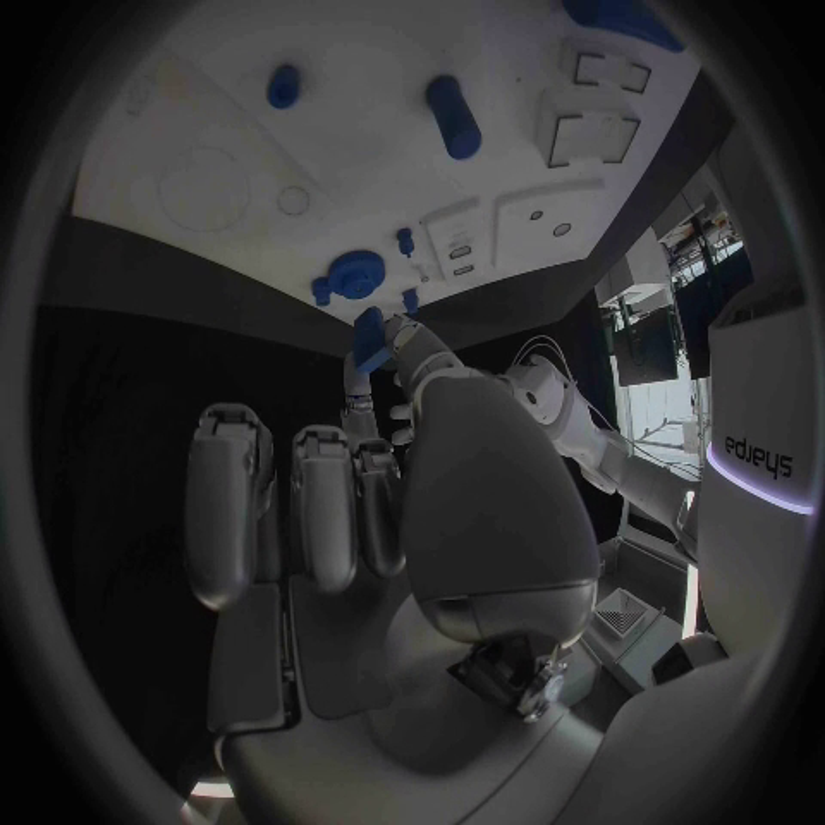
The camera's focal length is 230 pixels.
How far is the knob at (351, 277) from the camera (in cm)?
21.8
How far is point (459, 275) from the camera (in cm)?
26.7
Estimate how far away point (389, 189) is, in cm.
13.9
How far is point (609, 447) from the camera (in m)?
0.396
